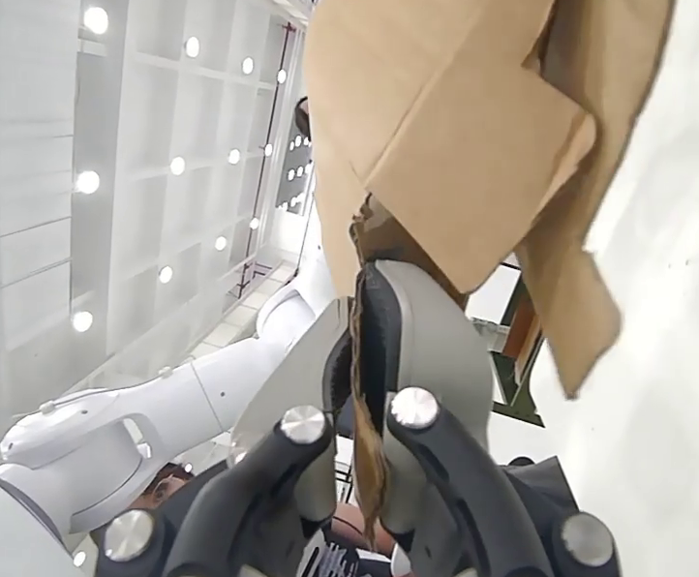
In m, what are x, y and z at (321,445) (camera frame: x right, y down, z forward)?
(-0.006, 0.029, 0.084)

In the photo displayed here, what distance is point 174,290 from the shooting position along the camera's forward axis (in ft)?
20.47

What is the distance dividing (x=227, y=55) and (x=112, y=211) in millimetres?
2635

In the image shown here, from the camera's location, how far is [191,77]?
5.58 meters

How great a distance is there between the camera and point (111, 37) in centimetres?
455.0

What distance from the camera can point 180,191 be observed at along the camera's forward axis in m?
5.91

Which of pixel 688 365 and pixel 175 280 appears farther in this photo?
pixel 175 280

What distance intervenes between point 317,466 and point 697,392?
350 mm

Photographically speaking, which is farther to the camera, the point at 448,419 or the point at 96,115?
the point at 96,115

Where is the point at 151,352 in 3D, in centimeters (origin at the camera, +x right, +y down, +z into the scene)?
(-259.8, 83.8, 605.1)

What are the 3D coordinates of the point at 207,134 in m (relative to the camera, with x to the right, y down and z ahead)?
(-1.908, -2.010, 6.165)

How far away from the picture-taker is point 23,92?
3971mm

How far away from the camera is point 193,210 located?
244.50 inches

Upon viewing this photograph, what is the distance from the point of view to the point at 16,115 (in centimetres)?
396.6

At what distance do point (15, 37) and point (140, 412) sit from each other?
470.6 cm

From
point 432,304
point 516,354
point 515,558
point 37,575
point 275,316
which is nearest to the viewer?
point 515,558

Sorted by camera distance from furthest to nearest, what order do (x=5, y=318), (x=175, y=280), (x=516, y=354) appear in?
(x=175, y=280), (x=5, y=318), (x=516, y=354)

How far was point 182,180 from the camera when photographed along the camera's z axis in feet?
19.35

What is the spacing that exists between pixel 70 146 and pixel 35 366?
85.83 inches

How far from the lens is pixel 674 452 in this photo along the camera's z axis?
0.32 m

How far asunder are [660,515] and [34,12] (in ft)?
17.13

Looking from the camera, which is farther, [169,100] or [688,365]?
[169,100]

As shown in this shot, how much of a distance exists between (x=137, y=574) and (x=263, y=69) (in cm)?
761.9
